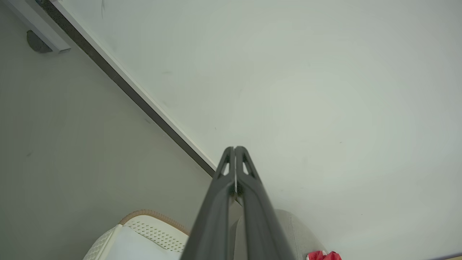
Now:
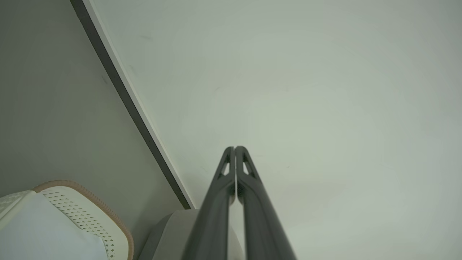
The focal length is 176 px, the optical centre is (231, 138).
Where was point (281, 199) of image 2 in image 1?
[347, 179]
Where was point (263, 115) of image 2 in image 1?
[294, 98]
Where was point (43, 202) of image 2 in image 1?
[131, 233]
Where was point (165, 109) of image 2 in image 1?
[202, 127]
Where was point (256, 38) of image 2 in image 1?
[259, 29]
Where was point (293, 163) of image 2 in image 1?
[346, 135]
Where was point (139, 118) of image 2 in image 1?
[184, 142]
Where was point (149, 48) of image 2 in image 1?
[171, 79]
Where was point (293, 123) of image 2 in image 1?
[330, 94]
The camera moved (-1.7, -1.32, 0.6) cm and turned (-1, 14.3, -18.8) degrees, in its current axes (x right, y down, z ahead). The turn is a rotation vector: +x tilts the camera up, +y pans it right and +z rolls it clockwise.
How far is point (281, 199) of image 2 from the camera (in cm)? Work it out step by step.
Same point in image 1: (347, 179)
Lens distortion: small
Corrected for the turn = (347, 179) rotated by (1, -14.3, 18.8) degrees = (276, 196)
Shift in x = 276 - 281 = -5 px, too small to triangulate
Estimated depth ≈ 90.4 cm
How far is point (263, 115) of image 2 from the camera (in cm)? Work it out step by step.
Same point in image 1: (294, 98)
Lens distortion: small
Corrected for the turn = (294, 98) rotated by (1, -14.3, 18.8) degrees = (258, 112)
Shift in x = 258 - 263 = -5 px, too small to triangulate
Estimated depth ≈ 66.3 cm
